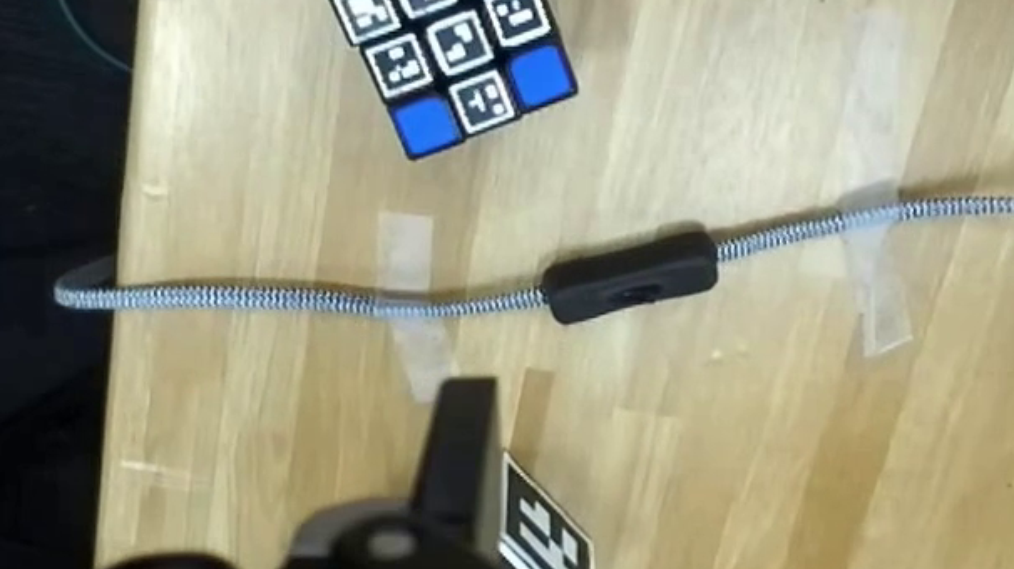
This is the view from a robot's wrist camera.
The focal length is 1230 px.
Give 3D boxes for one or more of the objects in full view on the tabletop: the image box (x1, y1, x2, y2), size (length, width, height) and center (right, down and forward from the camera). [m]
- black inline cord switch: [540, 229, 720, 326], [0.059, 0.020, 0.020], [0.043, -0.005, 0.421] m

